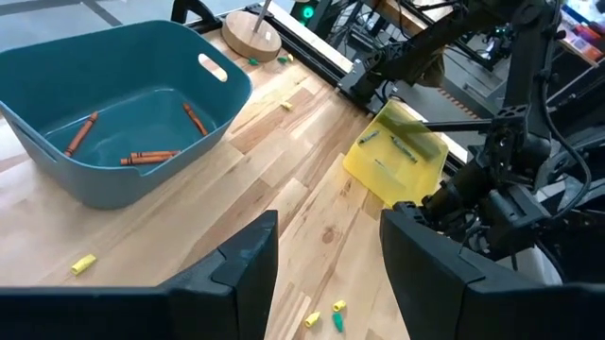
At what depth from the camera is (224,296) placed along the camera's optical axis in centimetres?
5.5

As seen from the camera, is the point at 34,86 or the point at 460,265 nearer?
the point at 460,265

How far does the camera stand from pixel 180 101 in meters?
0.537

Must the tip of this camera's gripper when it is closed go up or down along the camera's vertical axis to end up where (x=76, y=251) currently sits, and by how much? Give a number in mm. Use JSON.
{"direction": "down", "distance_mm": 71}

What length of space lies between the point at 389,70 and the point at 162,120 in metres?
0.504

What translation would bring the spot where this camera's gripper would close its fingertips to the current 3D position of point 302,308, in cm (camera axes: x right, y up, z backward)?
(-1.2, -16.9, -31.3)

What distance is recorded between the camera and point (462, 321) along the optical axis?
0.200 ft

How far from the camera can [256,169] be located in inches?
20.87

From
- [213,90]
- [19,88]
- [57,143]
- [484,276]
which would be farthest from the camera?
[213,90]

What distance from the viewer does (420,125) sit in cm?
75.8

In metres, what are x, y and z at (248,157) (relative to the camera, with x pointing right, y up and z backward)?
(-0.099, 0.027, -0.538)

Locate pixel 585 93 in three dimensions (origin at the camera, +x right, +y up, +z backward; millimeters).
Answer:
(536, 150, -578)

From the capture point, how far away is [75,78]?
0.411m

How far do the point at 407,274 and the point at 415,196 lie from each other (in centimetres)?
62.7

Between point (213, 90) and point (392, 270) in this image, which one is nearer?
point (392, 270)

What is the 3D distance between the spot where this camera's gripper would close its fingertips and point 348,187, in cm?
50.2

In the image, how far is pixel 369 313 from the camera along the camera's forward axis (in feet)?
1.522

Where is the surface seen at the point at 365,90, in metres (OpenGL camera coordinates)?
(0.153, 0.208, -0.770)

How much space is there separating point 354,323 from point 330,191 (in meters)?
0.230

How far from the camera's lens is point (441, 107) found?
3251 millimetres

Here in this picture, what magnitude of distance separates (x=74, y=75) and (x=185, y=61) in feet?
0.520

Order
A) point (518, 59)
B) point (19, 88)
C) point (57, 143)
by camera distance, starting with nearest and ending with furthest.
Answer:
1. point (19, 88)
2. point (57, 143)
3. point (518, 59)

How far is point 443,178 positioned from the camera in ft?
2.555

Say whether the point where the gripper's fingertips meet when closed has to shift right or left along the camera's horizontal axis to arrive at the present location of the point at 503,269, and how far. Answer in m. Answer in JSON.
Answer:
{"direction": "right", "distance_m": 0.032}

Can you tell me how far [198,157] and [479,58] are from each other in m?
1.746

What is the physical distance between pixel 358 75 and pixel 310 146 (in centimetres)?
30.7

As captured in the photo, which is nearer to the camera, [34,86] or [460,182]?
[34,86]
